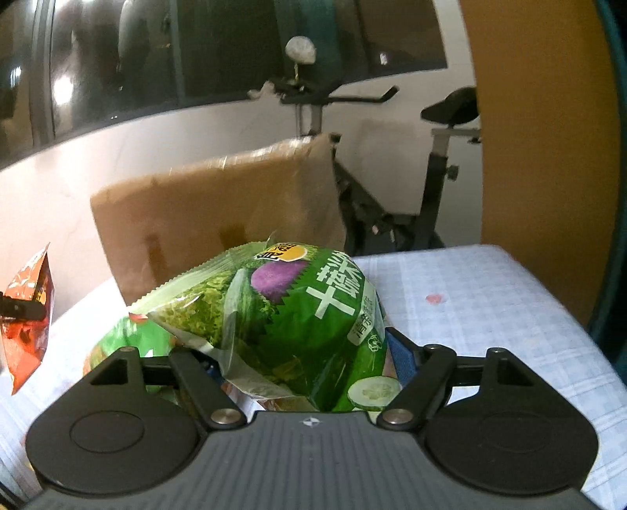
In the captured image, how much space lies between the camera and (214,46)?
131.6 cm

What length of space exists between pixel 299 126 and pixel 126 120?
0.933 metres

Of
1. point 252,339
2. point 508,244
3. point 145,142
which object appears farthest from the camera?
point 145,142

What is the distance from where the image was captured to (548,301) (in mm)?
307

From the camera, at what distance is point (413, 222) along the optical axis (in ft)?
3.595

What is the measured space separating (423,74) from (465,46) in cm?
25.3

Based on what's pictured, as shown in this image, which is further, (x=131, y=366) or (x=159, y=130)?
(x=159, y=130)

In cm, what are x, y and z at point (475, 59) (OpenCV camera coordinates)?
(33.4, -41.1, 42.4)

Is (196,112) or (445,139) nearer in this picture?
(445,139)

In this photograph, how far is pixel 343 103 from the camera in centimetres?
137.1

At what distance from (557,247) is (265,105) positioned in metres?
1.567

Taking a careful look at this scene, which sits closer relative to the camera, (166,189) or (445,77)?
(166,189)

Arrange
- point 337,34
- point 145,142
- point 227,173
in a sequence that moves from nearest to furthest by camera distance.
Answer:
point 227,173 → point 145,142 → point 337,34

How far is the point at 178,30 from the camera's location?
114.8 centimetres

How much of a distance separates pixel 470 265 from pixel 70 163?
55.73 inches

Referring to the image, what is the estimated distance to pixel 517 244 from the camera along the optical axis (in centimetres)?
49.0

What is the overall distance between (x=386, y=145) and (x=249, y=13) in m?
1.311

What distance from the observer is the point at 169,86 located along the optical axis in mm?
1217

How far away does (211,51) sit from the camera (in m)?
1.311

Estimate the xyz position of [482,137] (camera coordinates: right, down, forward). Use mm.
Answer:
(354, -257, 494)

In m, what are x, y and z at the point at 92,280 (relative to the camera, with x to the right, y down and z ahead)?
(-0.958, 0.083, 1.022)

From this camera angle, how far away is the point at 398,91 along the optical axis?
1158mm

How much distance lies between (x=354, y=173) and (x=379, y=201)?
0.207m
